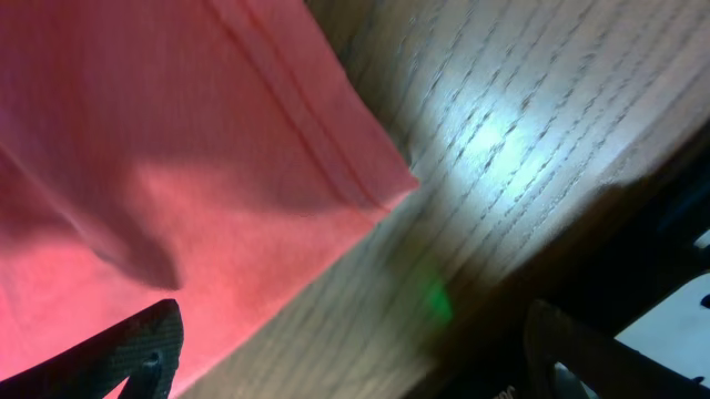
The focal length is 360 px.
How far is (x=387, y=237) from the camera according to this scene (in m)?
0.12

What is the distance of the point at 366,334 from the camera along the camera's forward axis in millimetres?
148

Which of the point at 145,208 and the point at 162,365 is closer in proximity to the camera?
the point at 162,365

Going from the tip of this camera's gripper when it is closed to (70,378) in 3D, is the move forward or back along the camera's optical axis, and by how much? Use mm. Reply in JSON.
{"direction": "back", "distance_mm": 36}

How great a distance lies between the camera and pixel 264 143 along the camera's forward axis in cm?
10.0

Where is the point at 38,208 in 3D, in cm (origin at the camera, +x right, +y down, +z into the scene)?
(-9.0, 0.3, 10.3)

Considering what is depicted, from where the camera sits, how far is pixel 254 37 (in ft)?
0.28

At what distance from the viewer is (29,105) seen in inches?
3.49

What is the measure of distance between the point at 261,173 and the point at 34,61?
5.8 cm

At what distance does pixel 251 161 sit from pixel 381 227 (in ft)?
0.15

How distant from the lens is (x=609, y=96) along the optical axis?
104 mm

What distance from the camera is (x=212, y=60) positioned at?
88 mm

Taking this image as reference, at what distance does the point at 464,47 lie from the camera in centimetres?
9.3

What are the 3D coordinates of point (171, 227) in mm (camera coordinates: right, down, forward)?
(-56, 9, 111)

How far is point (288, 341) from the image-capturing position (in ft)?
0.48

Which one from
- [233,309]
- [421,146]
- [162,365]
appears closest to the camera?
[162,365]

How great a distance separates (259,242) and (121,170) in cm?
4.4

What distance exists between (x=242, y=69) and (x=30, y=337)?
12.7 cm

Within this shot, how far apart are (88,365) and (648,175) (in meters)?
0.16

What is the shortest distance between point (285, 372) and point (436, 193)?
0.10 meters

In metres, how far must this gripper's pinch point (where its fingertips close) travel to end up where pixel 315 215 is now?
0.04

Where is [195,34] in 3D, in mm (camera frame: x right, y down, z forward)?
(-37, -39, 84)

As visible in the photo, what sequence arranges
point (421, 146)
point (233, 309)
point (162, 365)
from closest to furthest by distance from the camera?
point (162, 365), point (421, 146), point (233, 309)

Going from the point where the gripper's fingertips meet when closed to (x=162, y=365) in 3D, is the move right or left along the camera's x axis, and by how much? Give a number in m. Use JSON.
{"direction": "left", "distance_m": 0.046}

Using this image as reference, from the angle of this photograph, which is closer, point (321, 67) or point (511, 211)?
point (321, 67)

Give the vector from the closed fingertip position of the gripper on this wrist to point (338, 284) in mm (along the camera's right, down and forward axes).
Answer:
(-5, -3, 37)

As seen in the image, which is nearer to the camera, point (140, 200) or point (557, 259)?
point (140, 200)
